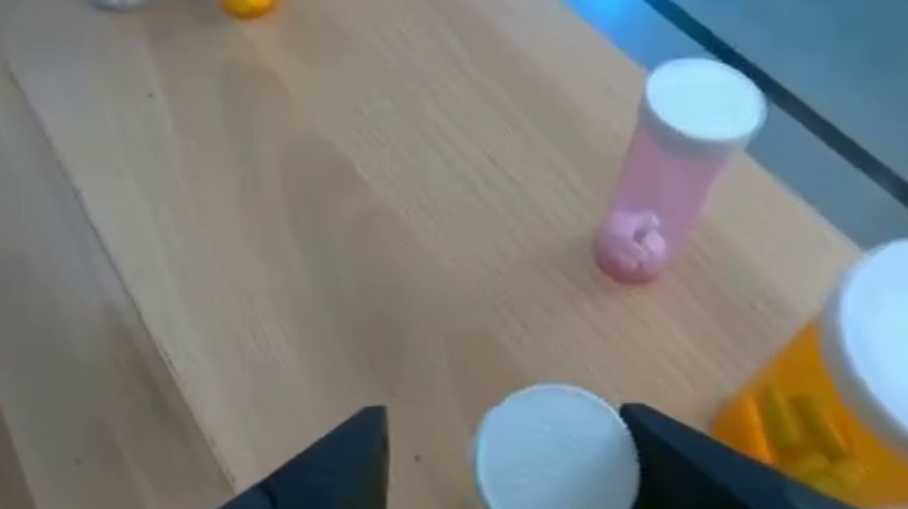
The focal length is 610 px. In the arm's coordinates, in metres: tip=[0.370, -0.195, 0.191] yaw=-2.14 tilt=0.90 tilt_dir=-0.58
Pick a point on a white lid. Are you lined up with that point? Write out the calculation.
White lid: at (892, 392)
Spot straight below the gripper: (515, 428)
Gap right in the picture ≈ 0.060 m
Gap up in the picture ≈ 0.001 m
Picture right, in the arm's axes = (cos(yaw), sin(yaw)) = (cos(-2.14), sin(-2.14)) = (-0.539, -0.842)
Picture up, in the arm's axes = (-sin(yaw), cos(yaw)) = (0.842, -0.539)
Move = gap right · picture right + gap up · picture up = 0.060 · (-0.539, -0.842) + 0.001 · (0.842, -0.539) = (-0.031, -0.051) m
Target = tip + move = (0.370, -0.195) + (-0.031, -0.051) = (0.339, -0.246) m
Distance to move = √((-0.031)² + (-0.051)²) = 0.060 m
Lined up (within 0.02 m)? 0.060 ≥ 0.02, so no
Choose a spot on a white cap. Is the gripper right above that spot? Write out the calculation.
White cap: at (705, 101)
Spot straight below the gripper: (515, 428)
Gap right in the picture ≈ 0.045 m
Gap up in the picture ≈ 0.070 m
Picture right, in the arm's axes = (cos(yaw), sin(yaw)) = (cos(-2.14), sin(-2.14)) = (-0.539, -0.842)
Picture up, in the arm's axes = (-sin(yaw), cos(yaw)) = (0.842, -0.539)
Move = gap right · picture right + gap up · picture up = 0.045 · (-0.539, -0.842) + 0.070 · (0.842, -0.539) = (0.035, -0.076) m
Target = tip + move = (0.370, -0.195) + (0.035, -0.076) = (0.405, -0.271) m
Distance to move = √(0.035² + (-0.076)²) = 0.084 m
Lined up (within 0.02 m)? 0.084 ≥ 0.02, so no
